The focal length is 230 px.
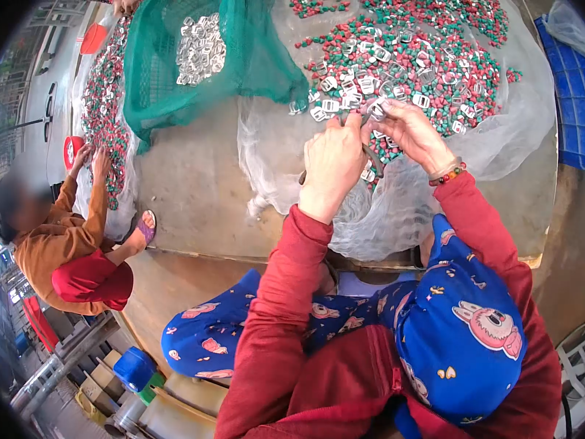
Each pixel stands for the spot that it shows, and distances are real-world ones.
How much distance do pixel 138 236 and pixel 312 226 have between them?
2.475 feet

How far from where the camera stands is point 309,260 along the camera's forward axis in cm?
27.1

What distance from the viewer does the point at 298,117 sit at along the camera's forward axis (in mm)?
498

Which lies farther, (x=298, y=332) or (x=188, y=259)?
(x=188, y=259)

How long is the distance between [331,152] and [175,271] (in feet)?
3.287

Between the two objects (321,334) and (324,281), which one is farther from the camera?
(324,281)

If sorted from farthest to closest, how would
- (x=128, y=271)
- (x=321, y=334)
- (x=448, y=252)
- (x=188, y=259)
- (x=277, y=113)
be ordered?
(x=188, y=259)
(x=128, y=271)
(x=277, y=113)
(x=321, y=334)
(x=448, y=252)

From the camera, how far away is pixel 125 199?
666 millimetres

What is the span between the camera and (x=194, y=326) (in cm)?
29.1

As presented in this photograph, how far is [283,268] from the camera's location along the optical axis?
279mm

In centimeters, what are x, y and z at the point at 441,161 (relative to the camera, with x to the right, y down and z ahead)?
(20.7, -8.3, 25.7)

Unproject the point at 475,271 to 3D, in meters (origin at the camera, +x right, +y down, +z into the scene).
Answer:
(0.192, 0.054, 0.174)

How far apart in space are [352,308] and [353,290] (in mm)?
139

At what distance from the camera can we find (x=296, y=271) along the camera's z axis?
0.273 m

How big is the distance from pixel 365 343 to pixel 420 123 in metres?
0.297

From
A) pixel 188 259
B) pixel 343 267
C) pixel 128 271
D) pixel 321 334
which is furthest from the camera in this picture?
pixel 188 259

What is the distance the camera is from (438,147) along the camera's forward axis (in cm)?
25.1

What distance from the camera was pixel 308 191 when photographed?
0.264 m

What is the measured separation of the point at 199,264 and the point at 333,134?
2.791ft

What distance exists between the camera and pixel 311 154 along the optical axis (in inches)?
10.68

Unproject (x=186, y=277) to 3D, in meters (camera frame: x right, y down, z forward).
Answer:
(-0.511, 0.272, 0.965)

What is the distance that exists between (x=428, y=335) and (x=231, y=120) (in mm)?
586
